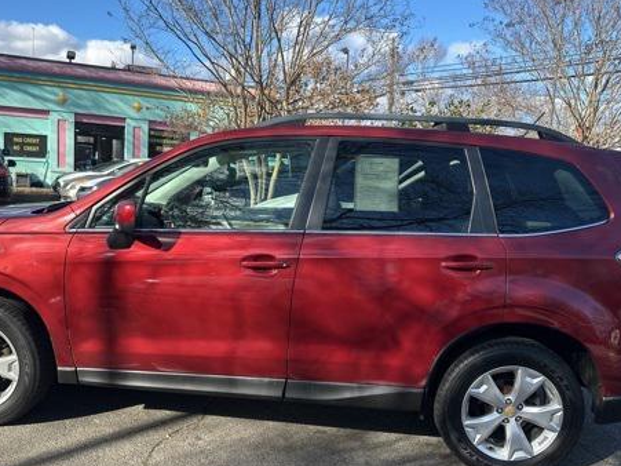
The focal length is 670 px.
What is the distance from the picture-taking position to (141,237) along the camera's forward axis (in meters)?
3.64

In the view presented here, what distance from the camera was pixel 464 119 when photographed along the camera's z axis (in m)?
4.11

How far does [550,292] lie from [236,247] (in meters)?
1.66

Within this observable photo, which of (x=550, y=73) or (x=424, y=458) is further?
(x=550, y=73)

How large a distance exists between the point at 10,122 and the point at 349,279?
22961 mm

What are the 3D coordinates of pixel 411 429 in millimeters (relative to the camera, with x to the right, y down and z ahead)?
(635, 1244, 4230)

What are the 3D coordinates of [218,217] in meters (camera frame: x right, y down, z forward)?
(-0.52, -0.09, 3.77)

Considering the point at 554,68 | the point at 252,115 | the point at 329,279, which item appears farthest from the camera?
the point at 554,68

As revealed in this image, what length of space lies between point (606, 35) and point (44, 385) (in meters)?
16.8

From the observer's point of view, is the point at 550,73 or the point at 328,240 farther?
the point at 550,73

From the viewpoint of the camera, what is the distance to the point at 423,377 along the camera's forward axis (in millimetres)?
3615

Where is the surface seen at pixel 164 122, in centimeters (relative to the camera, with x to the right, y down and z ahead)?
(-553, -419, 2520)

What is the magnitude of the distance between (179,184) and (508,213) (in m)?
1.84

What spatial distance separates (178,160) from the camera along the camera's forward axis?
3.81 m

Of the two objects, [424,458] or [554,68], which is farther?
[554,68]

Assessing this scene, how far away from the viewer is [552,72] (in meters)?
18.3

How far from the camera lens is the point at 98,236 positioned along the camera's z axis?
145 inches

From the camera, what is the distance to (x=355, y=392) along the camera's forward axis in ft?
11.9

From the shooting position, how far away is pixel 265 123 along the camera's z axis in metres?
4.09

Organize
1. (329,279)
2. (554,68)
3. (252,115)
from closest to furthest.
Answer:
(329,279) < (252,115) < (554,68)

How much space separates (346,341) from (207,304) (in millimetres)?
775

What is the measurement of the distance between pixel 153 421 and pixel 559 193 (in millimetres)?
2732

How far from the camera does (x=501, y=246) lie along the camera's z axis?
3579mm
